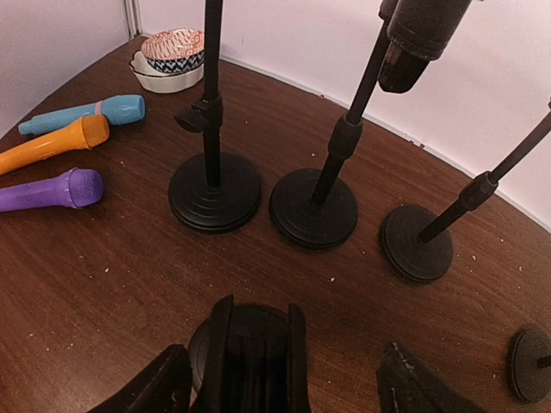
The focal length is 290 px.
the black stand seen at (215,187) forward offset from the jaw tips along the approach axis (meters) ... 0.25
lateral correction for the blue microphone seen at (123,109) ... left
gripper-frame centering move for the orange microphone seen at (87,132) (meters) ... 0.26 to the left and 0.04 up
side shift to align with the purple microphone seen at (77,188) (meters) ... 0.23 to the left
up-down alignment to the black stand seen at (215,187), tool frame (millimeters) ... 27 down
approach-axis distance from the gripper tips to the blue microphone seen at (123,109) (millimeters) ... 322
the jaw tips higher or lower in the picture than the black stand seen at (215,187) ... lower
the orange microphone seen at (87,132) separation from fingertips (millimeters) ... 382
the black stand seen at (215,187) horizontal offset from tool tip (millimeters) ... 76 to the left
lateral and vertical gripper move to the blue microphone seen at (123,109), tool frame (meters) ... 0.23 to the left and 0.07 up
